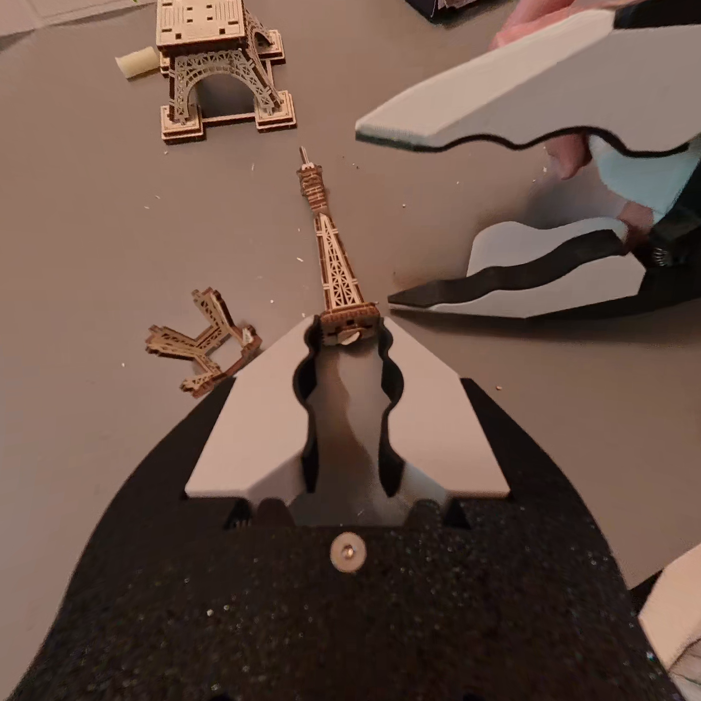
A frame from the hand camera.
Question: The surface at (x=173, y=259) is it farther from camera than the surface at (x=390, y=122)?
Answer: Yes

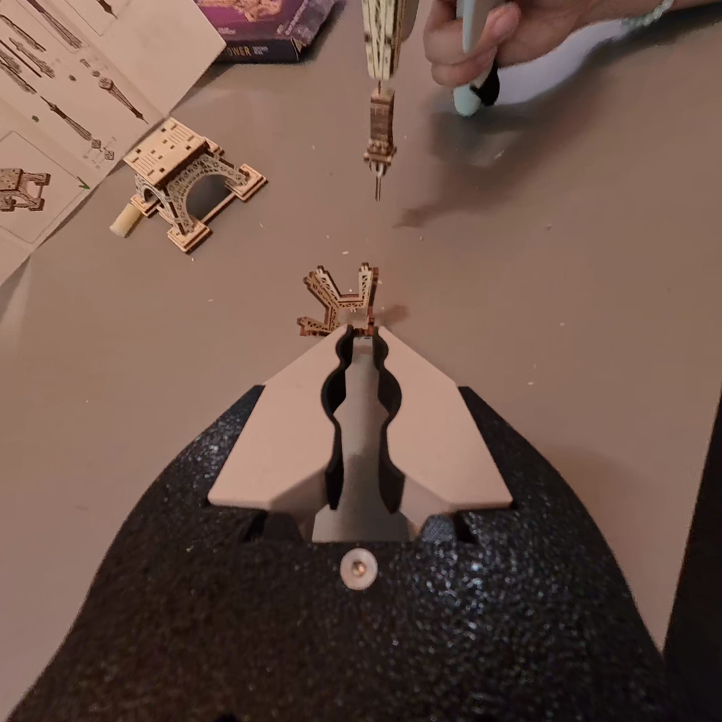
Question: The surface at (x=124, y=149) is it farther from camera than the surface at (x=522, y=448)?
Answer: Yes

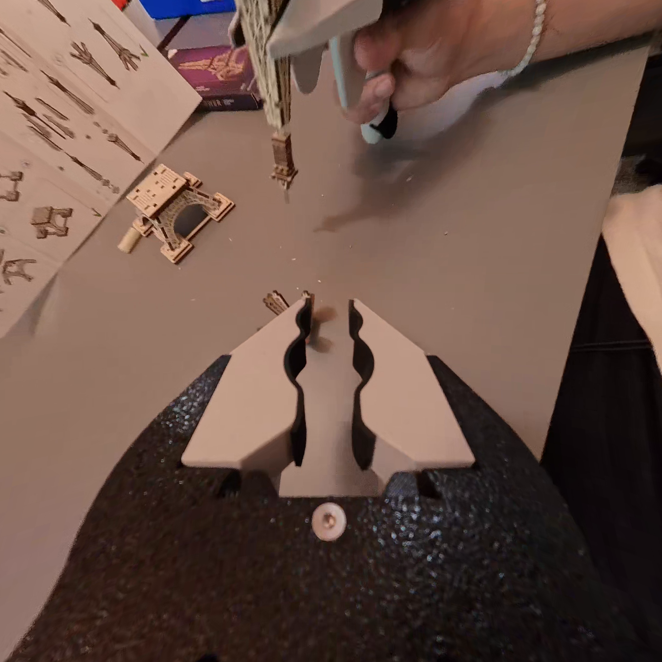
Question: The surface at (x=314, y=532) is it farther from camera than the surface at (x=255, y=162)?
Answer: No

